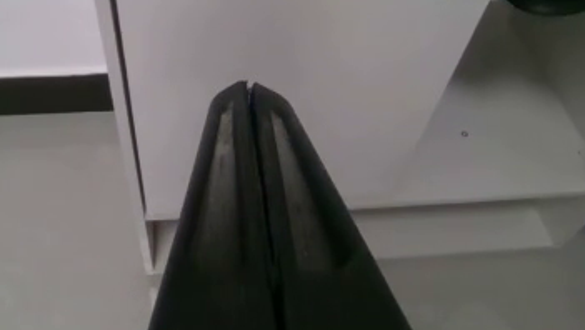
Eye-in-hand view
How far apart are the surface at (319, 84) and the surface at (395, 119) in real space, point to point in cm? 6.8 cm
Is the gap between the camera and the surface at (27, 157) smaller than 42 cm? Yes or no? No
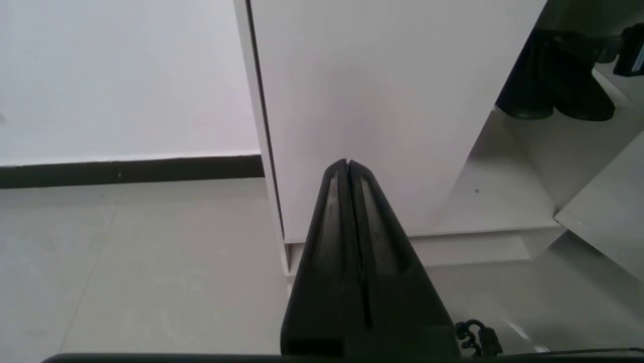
How far apart are the surface at (272, 332) and the surface at (194, 40) in real space, point to point in cm? 42.7 cm
Is the gap between the camera and the surface at (419, 34) smaller than 30 cm? Yes or no? Yes
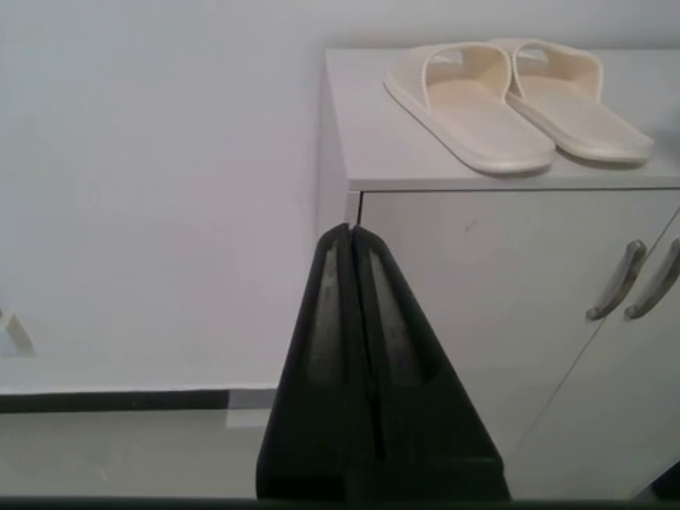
How far apart are the surface at (95, 37) and the surface at (480, 197) in real space, point to point in cm? 38.0 cm
Is the gap between the camera and the surface at (95, 37) smaller than 76 cm? Yes or no? Yes
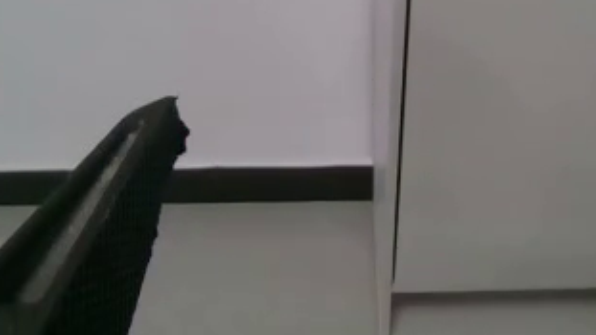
How far apart are the surface at (541, 190) and the surface at (227, 203) in real space, point to point in cm? 43.8 cm
Is the gap between the camera and the surface at (575, 25) smaller than 30 cm? Yes or no? No
